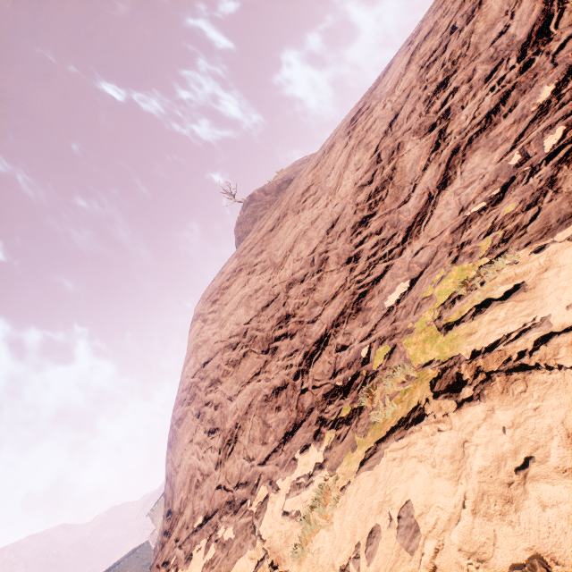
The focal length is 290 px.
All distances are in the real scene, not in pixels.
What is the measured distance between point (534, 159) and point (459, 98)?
2.93 m

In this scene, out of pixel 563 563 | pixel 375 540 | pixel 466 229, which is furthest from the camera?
pixel 466 229

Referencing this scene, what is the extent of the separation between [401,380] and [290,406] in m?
2.81

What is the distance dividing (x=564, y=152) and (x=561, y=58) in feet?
6.03

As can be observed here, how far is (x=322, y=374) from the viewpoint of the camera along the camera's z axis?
16.1 feet

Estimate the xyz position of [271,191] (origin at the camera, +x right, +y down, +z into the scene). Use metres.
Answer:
(-1.37, -8.77, 26.61)

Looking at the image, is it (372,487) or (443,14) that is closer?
(372,487)

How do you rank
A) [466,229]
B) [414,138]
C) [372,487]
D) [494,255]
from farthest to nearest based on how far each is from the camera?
[414,138] → [466,229] → [494,255] → [372,487]

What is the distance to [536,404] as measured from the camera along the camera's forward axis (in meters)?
1.53

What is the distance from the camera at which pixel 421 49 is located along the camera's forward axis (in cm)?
751

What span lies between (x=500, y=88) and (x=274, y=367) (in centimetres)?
635

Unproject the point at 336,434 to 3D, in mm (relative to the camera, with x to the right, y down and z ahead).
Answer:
(638, 1879, 3611)

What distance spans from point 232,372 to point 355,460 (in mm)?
5639

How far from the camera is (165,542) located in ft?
23.3

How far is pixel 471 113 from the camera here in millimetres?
4742

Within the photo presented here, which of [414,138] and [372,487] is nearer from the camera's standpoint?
[372,487]

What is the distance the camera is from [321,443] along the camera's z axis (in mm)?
3863

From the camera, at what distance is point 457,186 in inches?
168

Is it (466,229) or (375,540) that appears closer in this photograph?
(375,540)

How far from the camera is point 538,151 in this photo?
310 centimetres

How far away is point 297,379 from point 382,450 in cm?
305

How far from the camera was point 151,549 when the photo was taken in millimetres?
59562

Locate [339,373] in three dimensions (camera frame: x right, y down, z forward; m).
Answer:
(0.83, 1.37, 4.49)
